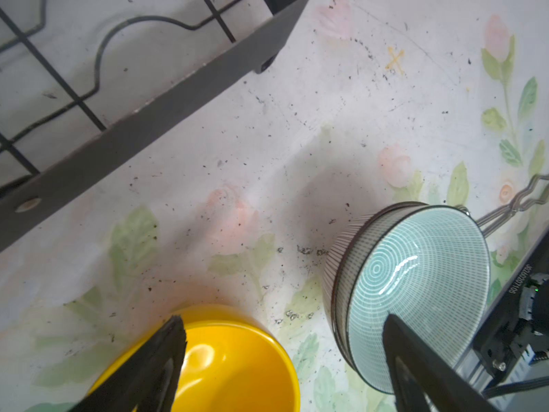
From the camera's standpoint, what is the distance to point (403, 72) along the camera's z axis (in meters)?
0.20

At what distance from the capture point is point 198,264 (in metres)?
0.17

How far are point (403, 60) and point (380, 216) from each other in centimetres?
15.6

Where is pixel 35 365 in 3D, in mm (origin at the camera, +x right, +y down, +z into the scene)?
(-146, 92, 152)

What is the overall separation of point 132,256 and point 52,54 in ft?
0.39

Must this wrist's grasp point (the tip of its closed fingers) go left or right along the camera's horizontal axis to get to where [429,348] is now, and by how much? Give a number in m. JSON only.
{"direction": "right", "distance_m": 0.046}

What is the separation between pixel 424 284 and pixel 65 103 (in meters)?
0.27

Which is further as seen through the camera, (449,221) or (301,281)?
(301,281)

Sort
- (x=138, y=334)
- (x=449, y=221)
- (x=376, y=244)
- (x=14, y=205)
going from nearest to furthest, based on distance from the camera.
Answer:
1. (x=14, y=205)
2. (x=376, y=244)
3. (x=449, y=221)
4. (x=138, y=334)

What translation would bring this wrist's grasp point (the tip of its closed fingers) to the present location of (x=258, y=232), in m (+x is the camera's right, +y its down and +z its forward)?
(-0.016, -0.029, 0.087)

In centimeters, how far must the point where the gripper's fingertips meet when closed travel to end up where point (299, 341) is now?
12.3

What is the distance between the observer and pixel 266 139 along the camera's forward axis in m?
0.18

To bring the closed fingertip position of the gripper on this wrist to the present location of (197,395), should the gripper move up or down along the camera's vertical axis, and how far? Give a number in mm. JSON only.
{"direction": "down", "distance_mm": 79}

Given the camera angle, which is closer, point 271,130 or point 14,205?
point 14,205

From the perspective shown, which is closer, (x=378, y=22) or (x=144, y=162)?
(x=144, y=162)

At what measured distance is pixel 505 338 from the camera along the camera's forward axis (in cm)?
26.4

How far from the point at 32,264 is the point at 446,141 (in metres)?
0.34

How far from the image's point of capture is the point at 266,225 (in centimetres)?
18.3

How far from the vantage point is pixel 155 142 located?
157 millimetres

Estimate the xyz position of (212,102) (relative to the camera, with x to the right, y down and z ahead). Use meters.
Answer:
(-0.044, -0.069, 0.164)

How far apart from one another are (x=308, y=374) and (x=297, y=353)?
0.02 m

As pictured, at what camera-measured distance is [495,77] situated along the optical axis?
0.24 meters

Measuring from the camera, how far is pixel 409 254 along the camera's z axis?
0.18m

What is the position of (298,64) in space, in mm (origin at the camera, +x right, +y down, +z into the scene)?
(19, -104, 178)

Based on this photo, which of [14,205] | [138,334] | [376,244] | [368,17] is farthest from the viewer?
[368,17]

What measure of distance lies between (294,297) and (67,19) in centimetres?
22.8

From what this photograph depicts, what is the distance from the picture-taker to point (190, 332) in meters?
0.16
